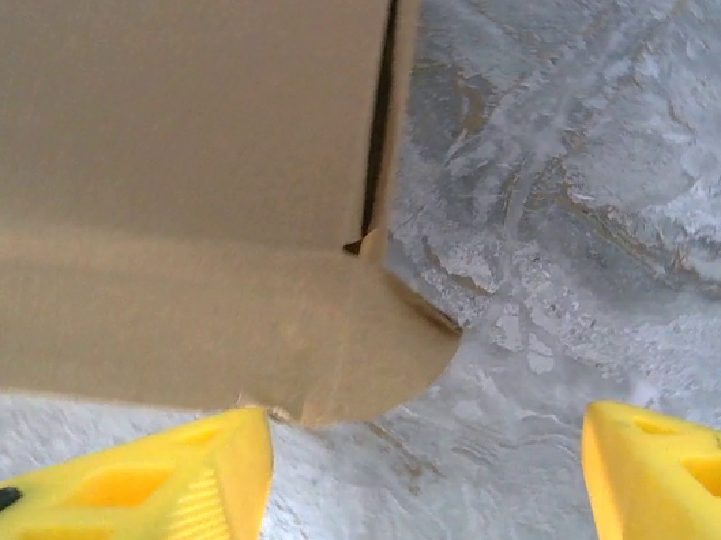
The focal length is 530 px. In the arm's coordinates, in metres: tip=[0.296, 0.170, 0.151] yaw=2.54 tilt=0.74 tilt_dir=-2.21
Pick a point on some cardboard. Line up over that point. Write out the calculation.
Cardboard: pixel (196, 62)
Going straight down, the gripper lands at: (416, 410)
Gap right in the image ≈ -0.076 m
Gap up in the image ≈ 0.119 m
Image right, in the arm's axes = (cos(yaw), sin(yaw)) = (cos(2.54), sin(2.54)) = (-0.824, 0.566)
Image up, in the arm's axes = (-sin(yaw), cos(yaw)) = (-0.566, -0.824)
Move = gap right × image right + gap up × image up = -0.076 × (-0.824, 0.566) + 0.119 × (-0.566, -0.824) = (-0.005, -0.141) m
Target = tip + move = (0.296, 0.170) + (-0.005, -0.141) = (0.291, 0.029) m
Distance to move = √((-0.005)² + (-0.141)²) = 0.141 m
Lined up before moving (within 0.02 m)? 0.141 ≥ 0.02, so no
